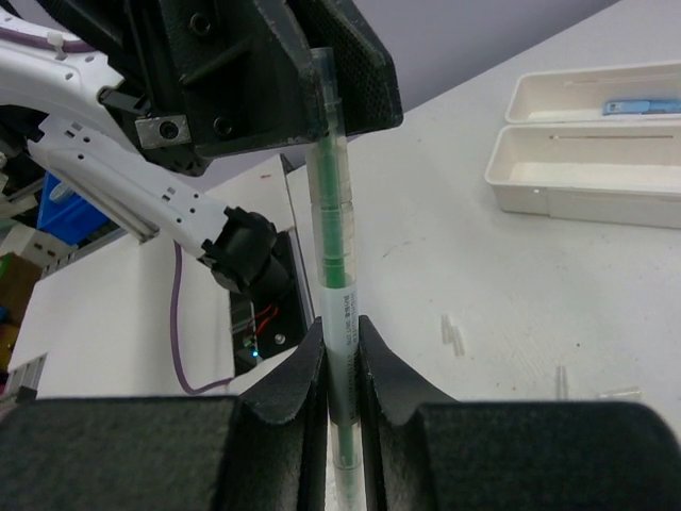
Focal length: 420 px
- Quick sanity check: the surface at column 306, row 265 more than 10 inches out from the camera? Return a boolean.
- True
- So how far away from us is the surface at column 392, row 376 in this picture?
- 8.8 centimetres
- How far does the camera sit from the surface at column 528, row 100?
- 55.9 centimetres
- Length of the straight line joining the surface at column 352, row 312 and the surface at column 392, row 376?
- 2.5 centimetres
